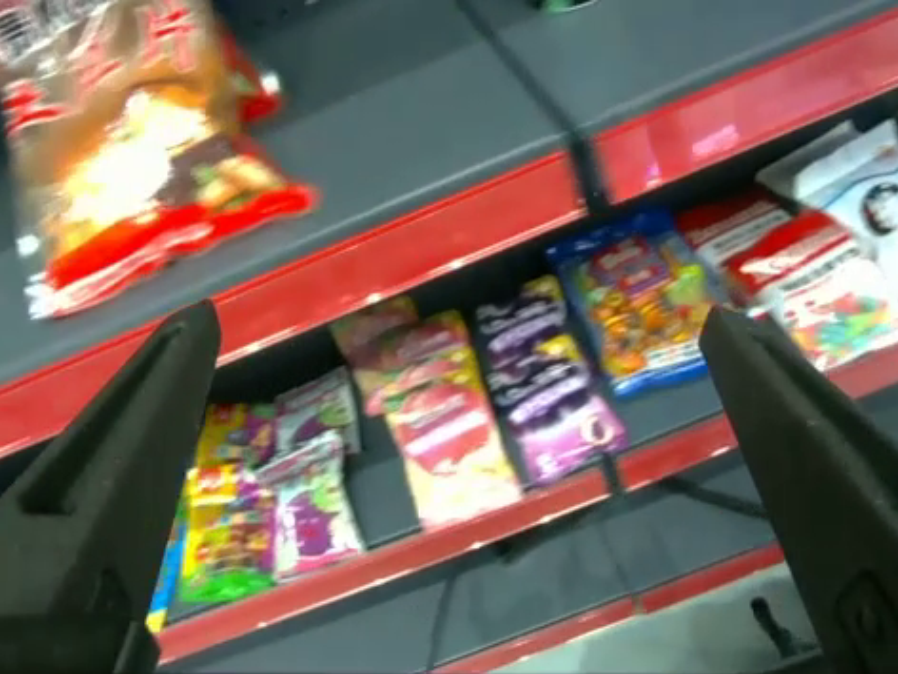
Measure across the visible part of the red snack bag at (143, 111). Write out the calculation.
True size ≈ 18.9 cm
Opposite edges: (10, 154), (273, 71)
Size in the image = √((273 − 10)² + (154 − 71)²) = 276 px
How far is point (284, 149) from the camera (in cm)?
43.1
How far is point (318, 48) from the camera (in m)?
0.505
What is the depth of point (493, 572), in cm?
101.8
